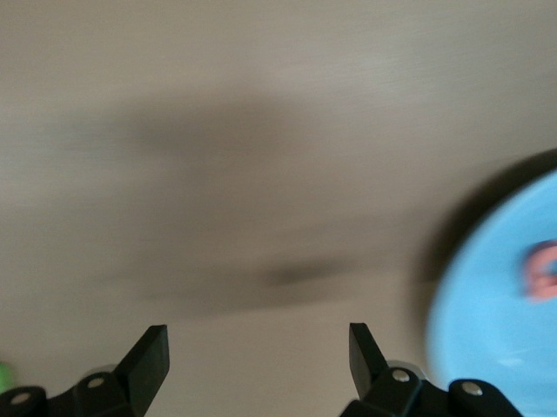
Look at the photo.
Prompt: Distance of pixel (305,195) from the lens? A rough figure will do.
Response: ~194 mm

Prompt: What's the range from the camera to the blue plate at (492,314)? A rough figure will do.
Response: ~206 mm

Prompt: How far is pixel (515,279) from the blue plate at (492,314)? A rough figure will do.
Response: ~26 mm

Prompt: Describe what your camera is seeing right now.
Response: Two black gripper fingers reach in from the bottom of the view, above a blurry beige-grey surface. A round blue plate-like object is partly visible at the right with a small pink-red item on it, and a bit of something green shows at the lower left edge.

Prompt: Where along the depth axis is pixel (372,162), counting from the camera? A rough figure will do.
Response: ~187 mm

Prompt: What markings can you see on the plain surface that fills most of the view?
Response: It has blurry, darker brownish-grey smudges or shadows across it.

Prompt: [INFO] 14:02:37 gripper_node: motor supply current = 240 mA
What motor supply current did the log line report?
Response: The log reported a motor supply current of 240 mA.

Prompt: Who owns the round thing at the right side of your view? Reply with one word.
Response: Unknown

